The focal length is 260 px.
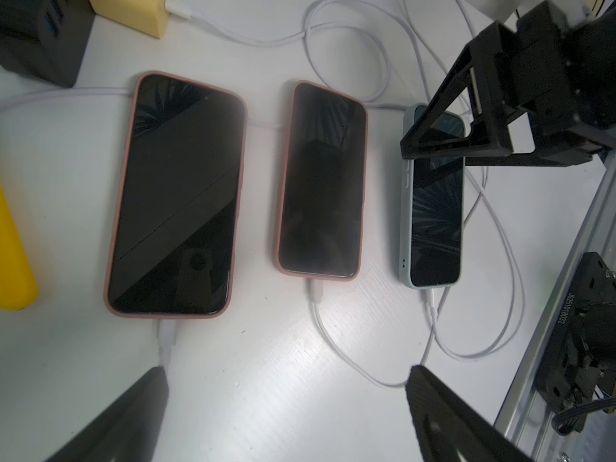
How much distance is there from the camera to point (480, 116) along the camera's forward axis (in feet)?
0.55

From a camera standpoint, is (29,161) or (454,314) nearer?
(29,161)

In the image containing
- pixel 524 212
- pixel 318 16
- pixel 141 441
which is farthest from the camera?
pixel 524 212

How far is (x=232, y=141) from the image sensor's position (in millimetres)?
179

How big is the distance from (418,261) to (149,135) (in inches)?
8.90

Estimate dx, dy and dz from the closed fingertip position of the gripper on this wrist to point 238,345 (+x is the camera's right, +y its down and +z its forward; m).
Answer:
(-0.040, 0.024, 0.079)

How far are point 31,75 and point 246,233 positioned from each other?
156mm

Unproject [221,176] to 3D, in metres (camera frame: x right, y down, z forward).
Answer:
(-0.060, -0.035, 0.173)

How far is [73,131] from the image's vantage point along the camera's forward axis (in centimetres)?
15.0

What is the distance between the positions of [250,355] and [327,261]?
3.33 inches

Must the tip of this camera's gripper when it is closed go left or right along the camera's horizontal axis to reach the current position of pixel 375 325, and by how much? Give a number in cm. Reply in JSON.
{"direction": "right", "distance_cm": 6.3}

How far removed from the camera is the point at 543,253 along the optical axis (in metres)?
0.34

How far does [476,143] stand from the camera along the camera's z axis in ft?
0.56

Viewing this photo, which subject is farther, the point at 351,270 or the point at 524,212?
the point at 524,212

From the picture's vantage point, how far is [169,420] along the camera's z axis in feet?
0.50

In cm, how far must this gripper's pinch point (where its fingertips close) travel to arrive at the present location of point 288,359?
10.0

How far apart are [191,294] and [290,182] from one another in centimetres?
10.2

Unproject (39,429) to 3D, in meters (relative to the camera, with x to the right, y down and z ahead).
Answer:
(-0.144, 0.100, 0.127)

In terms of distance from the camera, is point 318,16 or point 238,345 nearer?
point 238,345

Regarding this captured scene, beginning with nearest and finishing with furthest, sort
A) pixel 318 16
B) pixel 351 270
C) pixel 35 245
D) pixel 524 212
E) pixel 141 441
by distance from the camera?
1. pixel 141 441
2. pixel 35 245
3. pixel 351 270
4. pixel 318 16
5. pixel 524 212

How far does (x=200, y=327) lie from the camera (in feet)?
0.55

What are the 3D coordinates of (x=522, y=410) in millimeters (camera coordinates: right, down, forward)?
(213, 169, 281)

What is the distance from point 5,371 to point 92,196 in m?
0.10

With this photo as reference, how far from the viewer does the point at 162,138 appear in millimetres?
160

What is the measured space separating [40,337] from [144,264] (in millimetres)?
65

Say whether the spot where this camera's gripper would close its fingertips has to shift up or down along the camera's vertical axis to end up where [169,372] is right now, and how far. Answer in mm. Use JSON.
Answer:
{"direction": "down", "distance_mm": 33}

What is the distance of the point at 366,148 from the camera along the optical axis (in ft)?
0.76
